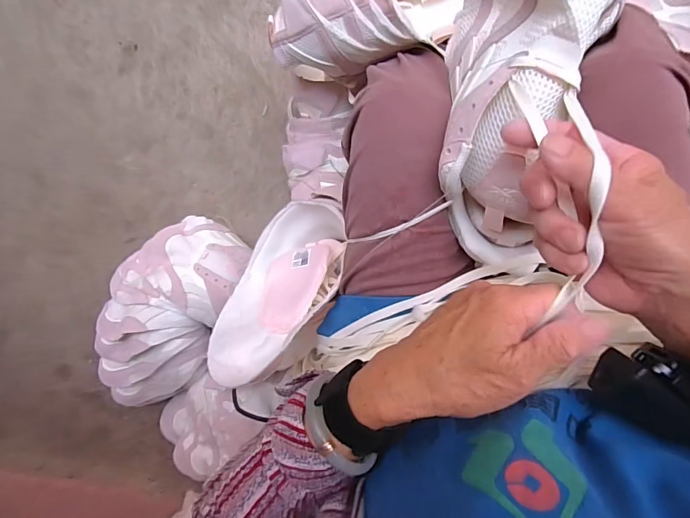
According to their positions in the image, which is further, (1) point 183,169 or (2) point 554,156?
(1) point 183,169

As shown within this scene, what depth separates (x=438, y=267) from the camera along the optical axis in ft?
1.159

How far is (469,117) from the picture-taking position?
28.3 cm

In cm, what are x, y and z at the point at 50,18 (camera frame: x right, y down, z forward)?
(-58.6, -47.8, 82.6)

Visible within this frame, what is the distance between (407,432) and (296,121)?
0.462 metres

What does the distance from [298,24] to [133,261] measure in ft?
1.642

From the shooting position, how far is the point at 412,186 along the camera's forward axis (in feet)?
1.066

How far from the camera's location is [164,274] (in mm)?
667

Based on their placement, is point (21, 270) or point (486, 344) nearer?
point (486, 344)

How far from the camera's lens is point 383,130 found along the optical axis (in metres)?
0.325

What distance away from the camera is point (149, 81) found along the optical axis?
800 mm

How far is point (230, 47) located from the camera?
762mm

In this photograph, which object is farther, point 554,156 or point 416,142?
point 416,142

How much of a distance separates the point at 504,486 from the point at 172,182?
79.4cm

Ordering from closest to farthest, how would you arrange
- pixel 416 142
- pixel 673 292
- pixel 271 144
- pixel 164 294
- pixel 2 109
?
1. pixel 673 292
2. pixel 416 142
3. pixel 164 294
4. pixel 271 144
5. pixel 2 109

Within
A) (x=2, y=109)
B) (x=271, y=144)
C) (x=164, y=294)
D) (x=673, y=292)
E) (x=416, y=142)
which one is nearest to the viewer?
(x=673, y=292)

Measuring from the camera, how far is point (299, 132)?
1.940ft

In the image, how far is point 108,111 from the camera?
0.814 meters

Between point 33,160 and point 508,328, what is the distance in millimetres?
1038

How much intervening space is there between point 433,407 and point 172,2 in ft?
2.864

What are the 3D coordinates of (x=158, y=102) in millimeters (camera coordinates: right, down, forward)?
(-361, -304, 801)

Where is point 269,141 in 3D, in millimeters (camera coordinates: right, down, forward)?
(-142, -223, 775)

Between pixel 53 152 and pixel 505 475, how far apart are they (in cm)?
103.3
